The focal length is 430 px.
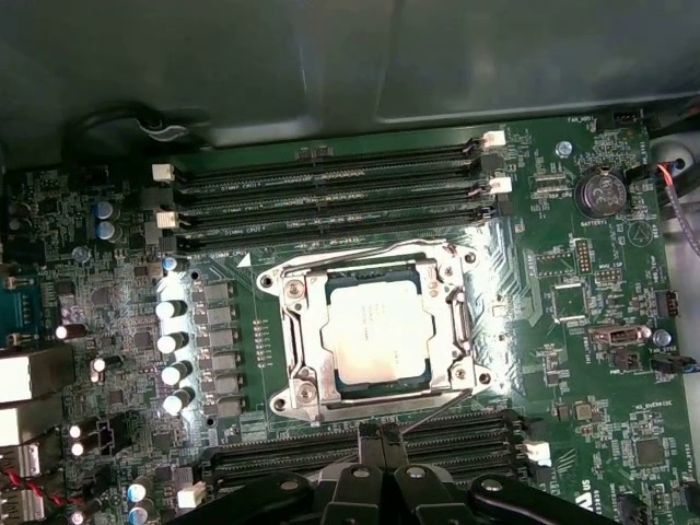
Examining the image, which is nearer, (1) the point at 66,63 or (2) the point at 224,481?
(1) the point at 66,63

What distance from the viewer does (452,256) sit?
0.647 ft

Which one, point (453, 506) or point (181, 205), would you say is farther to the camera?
point (181, 205)

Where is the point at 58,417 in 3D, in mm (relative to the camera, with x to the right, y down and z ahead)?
(-127, 65, 187)

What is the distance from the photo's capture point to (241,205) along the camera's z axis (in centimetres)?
19.6

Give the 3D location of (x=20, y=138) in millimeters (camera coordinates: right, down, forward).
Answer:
(-128, -50, 166)

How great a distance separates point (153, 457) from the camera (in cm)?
19.1

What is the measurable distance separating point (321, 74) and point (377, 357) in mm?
115

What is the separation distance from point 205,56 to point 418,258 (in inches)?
4.57

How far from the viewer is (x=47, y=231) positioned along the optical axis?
19.4cm

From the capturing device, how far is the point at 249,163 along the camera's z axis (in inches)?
7.79

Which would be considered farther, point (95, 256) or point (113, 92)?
point (95, 256)

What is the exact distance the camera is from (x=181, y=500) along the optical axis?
0.569 ft

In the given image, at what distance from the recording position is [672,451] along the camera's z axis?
0.660ft

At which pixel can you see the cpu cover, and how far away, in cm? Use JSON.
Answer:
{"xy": [454, 329], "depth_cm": 19.3}

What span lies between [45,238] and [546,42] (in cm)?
21.8

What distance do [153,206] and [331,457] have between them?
137 mm

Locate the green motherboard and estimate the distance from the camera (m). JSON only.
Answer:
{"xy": [580, 317], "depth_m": 0.202}

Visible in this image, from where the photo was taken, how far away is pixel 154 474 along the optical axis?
0.626 feet
